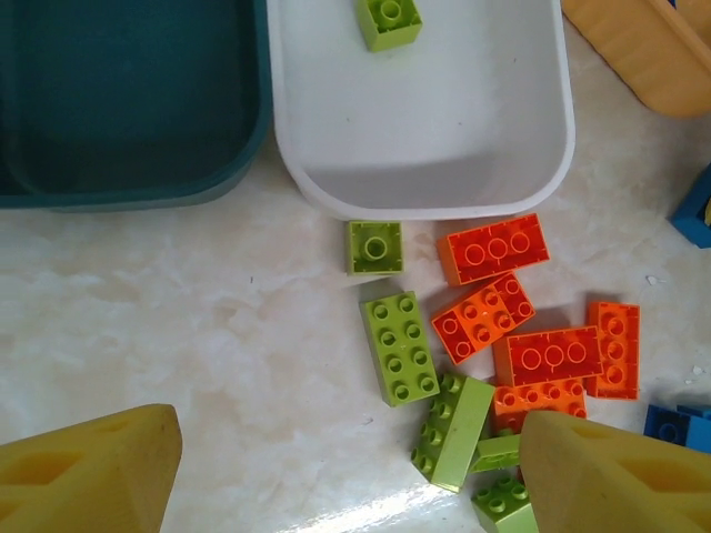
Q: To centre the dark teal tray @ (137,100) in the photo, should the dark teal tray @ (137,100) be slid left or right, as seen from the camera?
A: right
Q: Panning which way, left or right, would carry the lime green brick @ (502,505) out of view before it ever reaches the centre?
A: left
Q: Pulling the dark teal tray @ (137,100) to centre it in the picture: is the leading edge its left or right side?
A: right
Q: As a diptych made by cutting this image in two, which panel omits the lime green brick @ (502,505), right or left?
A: left
